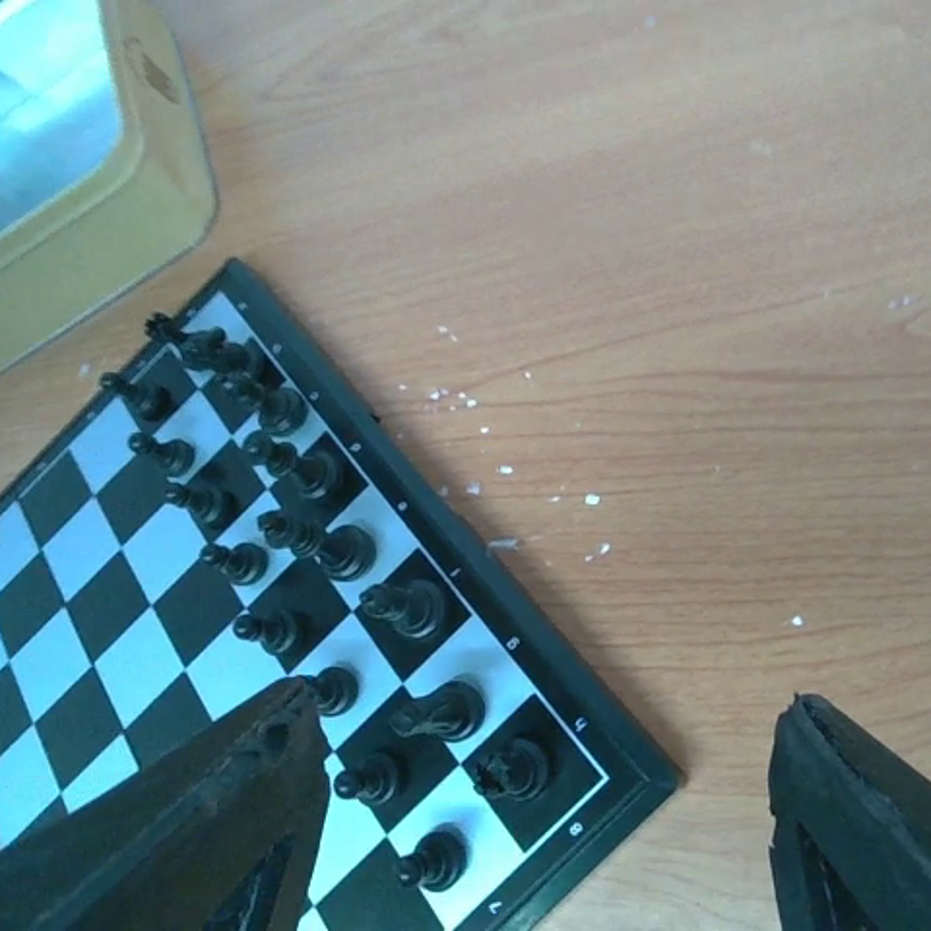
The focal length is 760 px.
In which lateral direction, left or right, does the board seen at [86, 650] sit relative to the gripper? left
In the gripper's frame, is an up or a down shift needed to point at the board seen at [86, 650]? down
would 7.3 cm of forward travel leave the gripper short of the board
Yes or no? yes
